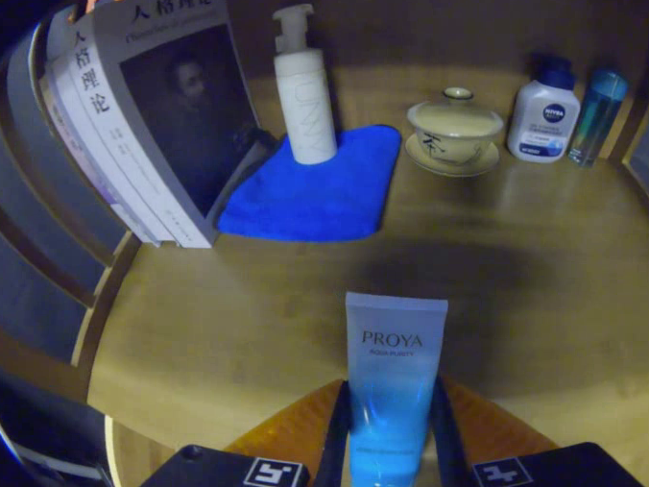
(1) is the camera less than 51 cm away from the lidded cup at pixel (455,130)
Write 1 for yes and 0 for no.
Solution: 1
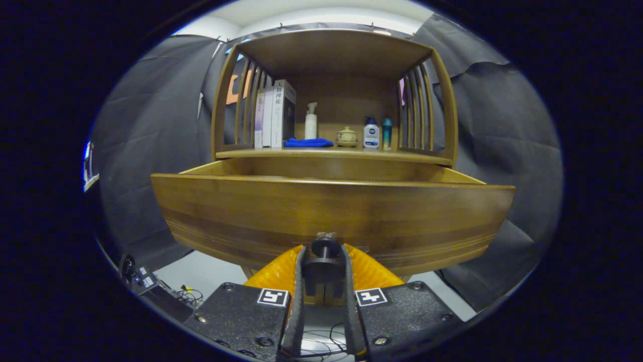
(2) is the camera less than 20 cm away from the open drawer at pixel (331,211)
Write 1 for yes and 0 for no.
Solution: 1
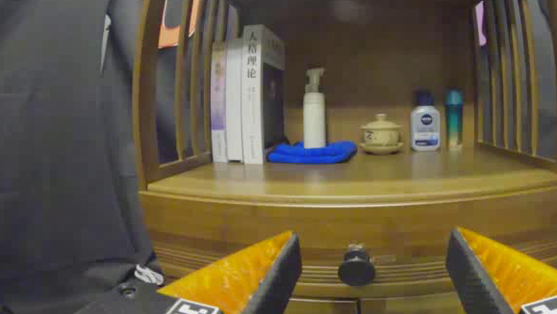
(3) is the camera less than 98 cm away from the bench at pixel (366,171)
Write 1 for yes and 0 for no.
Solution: 1
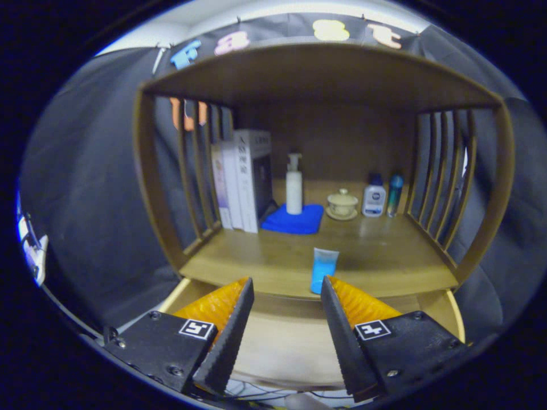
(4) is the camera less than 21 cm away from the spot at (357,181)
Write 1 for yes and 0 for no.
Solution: 0
